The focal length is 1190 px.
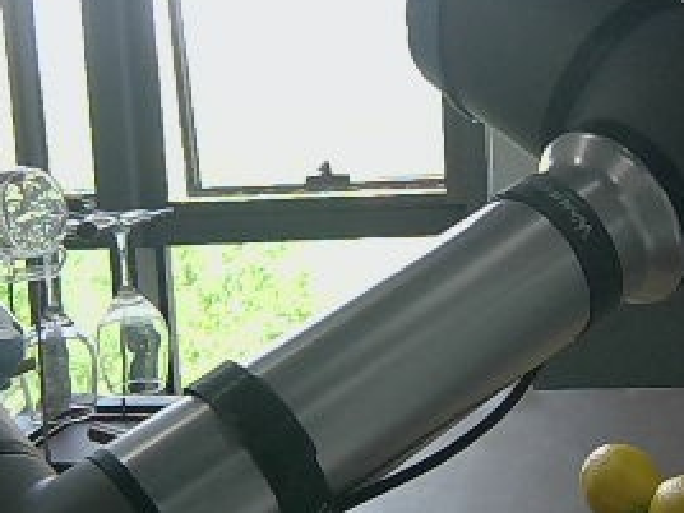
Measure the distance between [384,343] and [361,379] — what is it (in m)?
0.018

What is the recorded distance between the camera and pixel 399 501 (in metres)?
1.077

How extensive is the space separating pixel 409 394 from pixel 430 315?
0.034m

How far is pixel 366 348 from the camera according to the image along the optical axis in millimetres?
499

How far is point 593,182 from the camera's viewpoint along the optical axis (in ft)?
1.717

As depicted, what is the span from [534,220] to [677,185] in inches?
2.88

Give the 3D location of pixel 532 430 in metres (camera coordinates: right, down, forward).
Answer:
(0.203, 0.186, 1.257)

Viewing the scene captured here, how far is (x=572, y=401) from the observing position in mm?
1358

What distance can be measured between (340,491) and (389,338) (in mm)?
67

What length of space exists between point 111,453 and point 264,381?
0.217 ft

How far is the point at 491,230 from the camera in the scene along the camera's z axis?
1.694ft

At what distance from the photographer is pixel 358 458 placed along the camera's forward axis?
1.628 ft

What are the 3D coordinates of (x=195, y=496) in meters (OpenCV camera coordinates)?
(-0.057, 0.094, 0.472)

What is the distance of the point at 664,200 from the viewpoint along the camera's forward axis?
1.738ft

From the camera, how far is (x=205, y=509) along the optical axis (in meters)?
0.471

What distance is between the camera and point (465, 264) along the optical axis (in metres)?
0.510

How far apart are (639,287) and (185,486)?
0.221m

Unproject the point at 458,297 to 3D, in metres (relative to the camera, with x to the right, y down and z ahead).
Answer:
(0.050, 0.017, 0.505)
